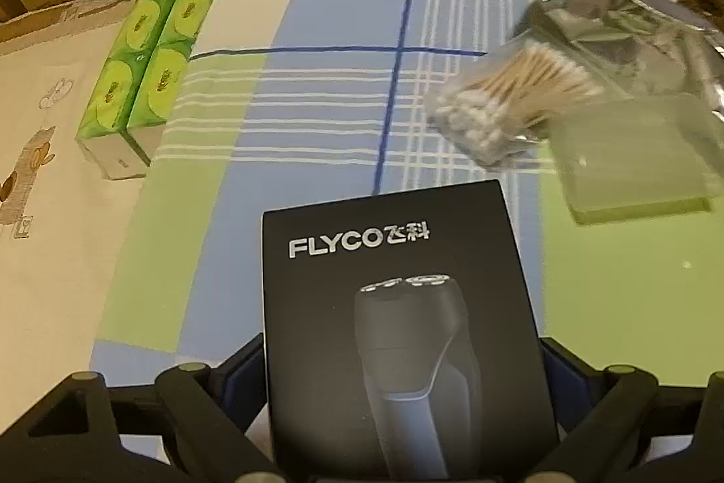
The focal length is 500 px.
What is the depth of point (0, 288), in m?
0.503
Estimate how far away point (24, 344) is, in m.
0.467
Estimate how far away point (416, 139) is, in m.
0.229
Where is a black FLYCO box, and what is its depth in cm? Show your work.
Pixel: (404, 360)
Edge pixels: (266, 359), (534, 324)
Apparent size = √((534 − 266)² + (359 − 324)²) = 270 px
Actual size ≈ 7.5 cm
Distance = focal length × actual size ÷ apparent size = 500 × 7.5 ÷ 270 = 13.9 cm
